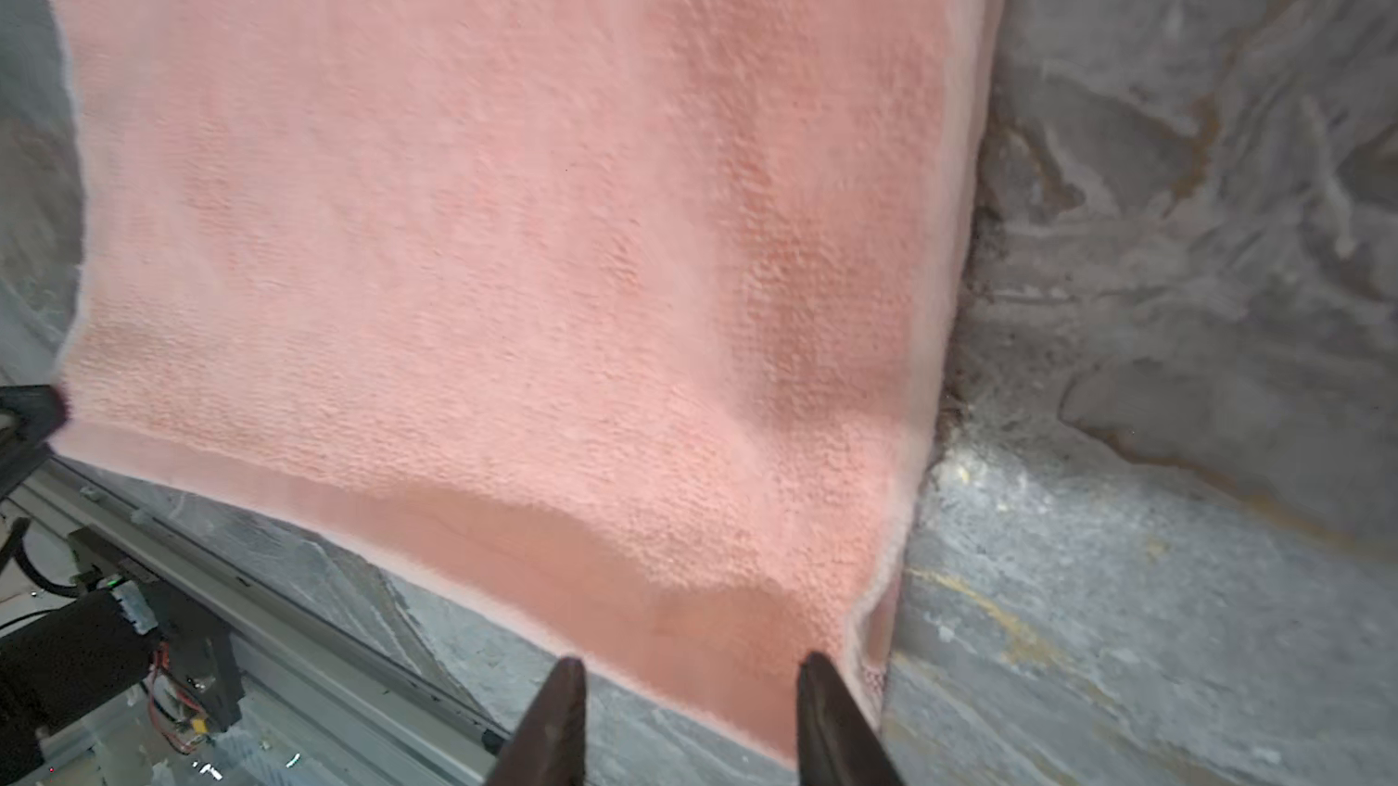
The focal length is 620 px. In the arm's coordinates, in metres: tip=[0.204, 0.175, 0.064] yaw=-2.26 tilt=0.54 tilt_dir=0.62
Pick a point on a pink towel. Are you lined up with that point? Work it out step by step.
Pink towel: pixel (531, 74)
Spot straight below the gripper: (804, 501)
Error right in the picture ~ -0.060 m
Error up in the picture ~ 0.084 m
Picture right, in the arm's axes = (cos(yaw), sin(yaw)) = (cos(-2.26), sin(-2.26)) = (-0.636, -0.772)
Picture up, in the arm's axes = (-sin(yaw), cos(yaw)) = (0.772, -0.636)
Move = error right * picture right + error up * picture up = -0.060 * (-0.636, -0.772) + 0.084 * (0.772, -0.636) = (0.103, -0.007) m
Goal = tip + move = (0.204, 0.175) + (0.103, -0.007) = (0.307, 0.168) m
Distance to move = sqrt(0.103**2 + (-0.007)**2) = 0.103 m
Lined up (within 0.02 m)? 0.103 >= 0.02, so no
